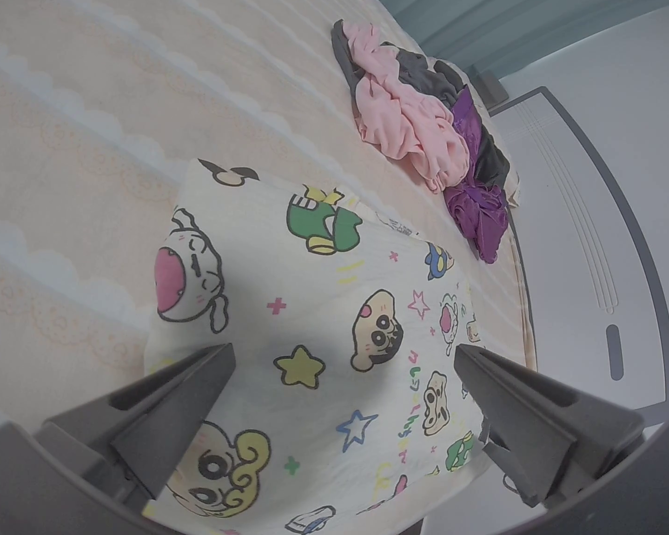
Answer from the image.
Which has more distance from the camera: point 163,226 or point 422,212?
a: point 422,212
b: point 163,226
a: point 422,212
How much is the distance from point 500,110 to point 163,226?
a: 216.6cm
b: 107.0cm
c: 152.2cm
c: 152.2cm
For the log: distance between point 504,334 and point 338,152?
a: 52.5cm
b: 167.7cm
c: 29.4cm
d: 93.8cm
a: 52.5cm
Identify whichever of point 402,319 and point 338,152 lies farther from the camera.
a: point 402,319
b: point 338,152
b: point 338,152
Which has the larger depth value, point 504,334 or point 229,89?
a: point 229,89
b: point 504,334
b: point 504,334
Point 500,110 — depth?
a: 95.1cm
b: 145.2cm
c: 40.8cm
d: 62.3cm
a: 95.1cm
